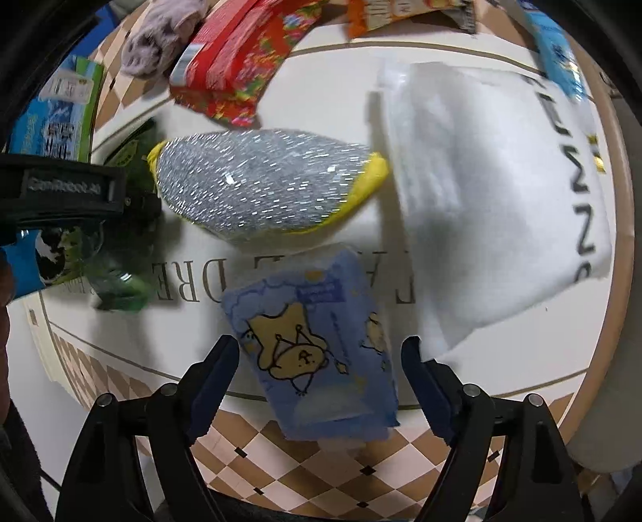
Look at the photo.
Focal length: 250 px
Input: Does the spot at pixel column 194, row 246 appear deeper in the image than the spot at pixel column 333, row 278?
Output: Yes.
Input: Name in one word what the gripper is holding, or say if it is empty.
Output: Nothing
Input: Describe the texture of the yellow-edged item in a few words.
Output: silvery, glittery and sparkling
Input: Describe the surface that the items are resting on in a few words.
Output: round white tabletop with a checkered border
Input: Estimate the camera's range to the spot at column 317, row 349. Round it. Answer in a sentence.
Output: From the viewpoint of this photo, the spot at column 317, row 349 is 0.09 meters away.
